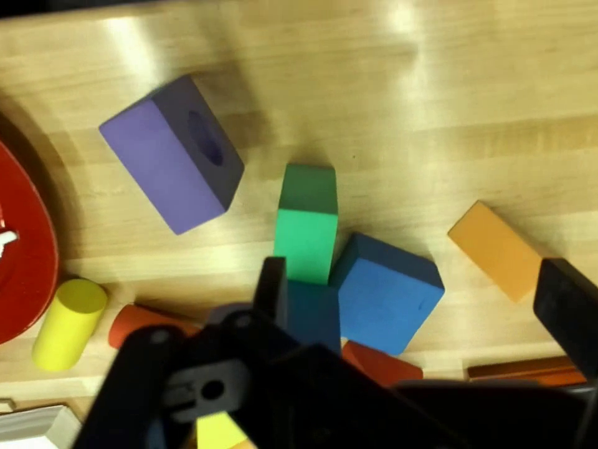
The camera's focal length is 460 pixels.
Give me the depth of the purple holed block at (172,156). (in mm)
258 millimetres
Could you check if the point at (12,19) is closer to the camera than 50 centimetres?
Yes
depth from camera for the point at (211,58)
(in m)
0.306 metres
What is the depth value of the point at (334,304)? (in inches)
11.1 inches
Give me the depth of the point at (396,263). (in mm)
343 millimetres
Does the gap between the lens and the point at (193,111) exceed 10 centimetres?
Yes
